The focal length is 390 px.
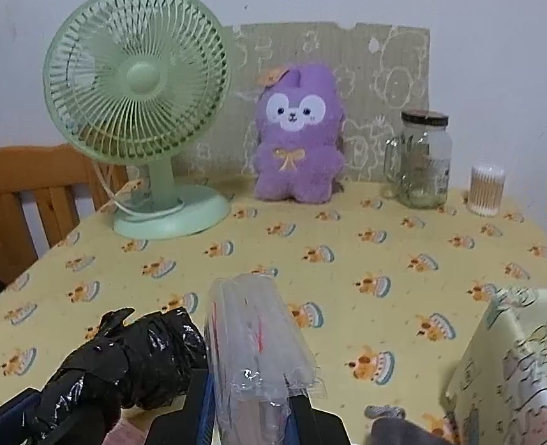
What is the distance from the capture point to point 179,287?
1.299 ft

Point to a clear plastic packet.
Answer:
(258, 354)

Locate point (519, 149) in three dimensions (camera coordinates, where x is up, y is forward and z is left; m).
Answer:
(0.151, 0.621, -0.456)

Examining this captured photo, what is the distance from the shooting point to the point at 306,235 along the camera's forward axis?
49.5 centimetres

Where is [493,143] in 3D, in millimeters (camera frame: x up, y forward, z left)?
(156, 628, -398)

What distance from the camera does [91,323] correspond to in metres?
0.340

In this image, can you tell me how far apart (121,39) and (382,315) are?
1.282 ft

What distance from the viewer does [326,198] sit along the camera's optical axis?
1.967 ft

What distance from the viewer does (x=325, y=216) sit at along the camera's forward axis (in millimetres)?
550

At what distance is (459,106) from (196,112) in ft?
1.476

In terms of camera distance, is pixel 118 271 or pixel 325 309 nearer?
pixel 325 309

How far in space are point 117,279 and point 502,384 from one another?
1.263 ft

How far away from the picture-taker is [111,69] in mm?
383

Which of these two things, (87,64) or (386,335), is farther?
(87,64)

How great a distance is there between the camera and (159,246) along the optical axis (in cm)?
48.6

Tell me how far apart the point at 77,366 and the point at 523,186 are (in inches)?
30.14

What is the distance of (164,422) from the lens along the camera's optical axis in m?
0.087

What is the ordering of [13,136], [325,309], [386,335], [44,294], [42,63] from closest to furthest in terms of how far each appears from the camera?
1. [386,335]
2. [325,309]
3. [44,294]
4. [42,63]
5. [13,136]
